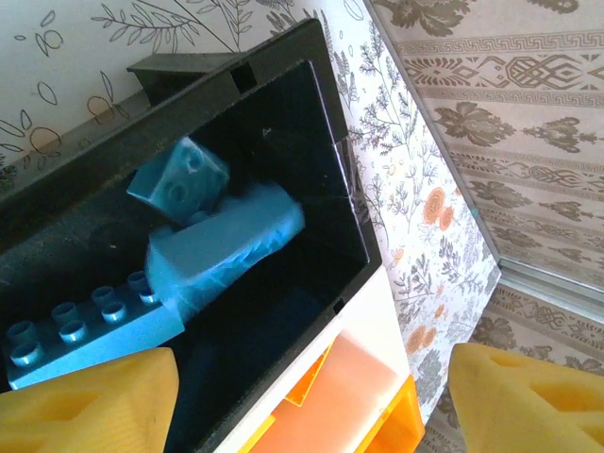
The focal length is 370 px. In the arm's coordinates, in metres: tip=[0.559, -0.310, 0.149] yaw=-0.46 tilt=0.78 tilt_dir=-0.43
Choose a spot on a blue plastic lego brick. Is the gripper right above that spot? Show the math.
Blue plastic lego brick: at (183, 181)
Spot straight below the gripper: (149, 242)
Offset right in the picture: about 0.022 m
Offset up in the picture: about 0.022 m
Picture right, in the arm's axes = (cos(yaw), sin(yaw)) = (cos(-0.46), sin(-0.46)) = (0.896, -0.444)
Picture up, in the arm's axes = (-sin(yaw), cos(yaw)) = (0.444, 0.896)
Move = offset right * picture right + offset up * picture up = 0.022 * (0.896, -0.444) + 0.022 * (0.444, 0.896) = (0.029, 0.010) m
New position = tip + move = (0.559, -0.310) + (0.029, 0.010) = (0.588, -0.300) m
Length of the move = sqrt(0.029^2 + 0.010^2) = 0.031 m
Lined up (within 0.02 m)? 0.031 >= 0.02, so no
